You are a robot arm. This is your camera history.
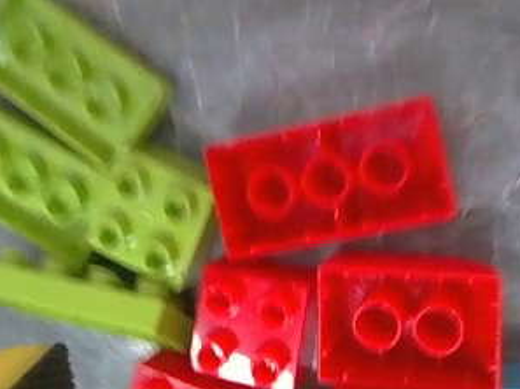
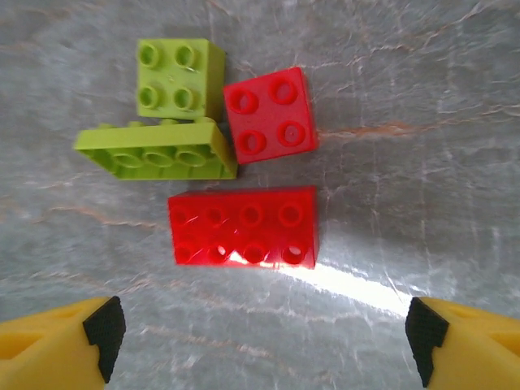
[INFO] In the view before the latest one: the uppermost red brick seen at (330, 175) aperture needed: 0.03 m
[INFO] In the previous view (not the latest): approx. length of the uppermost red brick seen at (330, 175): 0.06 m
